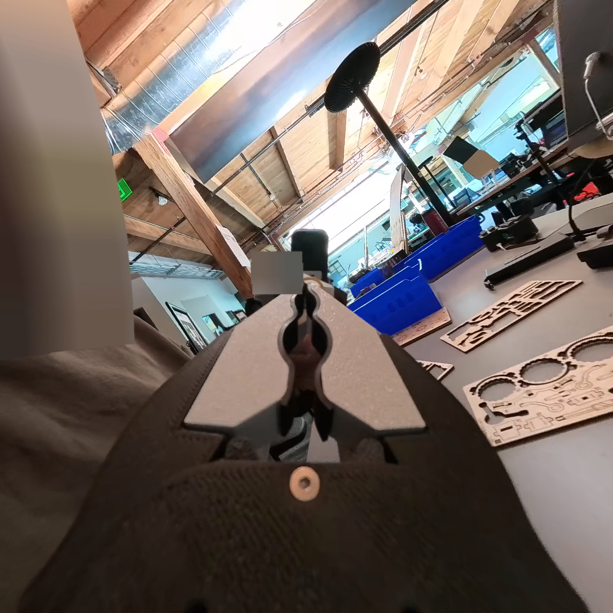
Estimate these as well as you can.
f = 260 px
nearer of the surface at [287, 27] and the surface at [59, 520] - the surface at [59, 520]
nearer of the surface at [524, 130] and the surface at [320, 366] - the surface at [320, 366]
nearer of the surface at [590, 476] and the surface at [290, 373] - the surface at [290, 373]
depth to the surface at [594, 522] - 13.4cm
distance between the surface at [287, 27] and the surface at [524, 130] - 205.9cm
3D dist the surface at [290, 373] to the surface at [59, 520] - 18.0cm
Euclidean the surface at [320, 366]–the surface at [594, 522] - 18.0cm
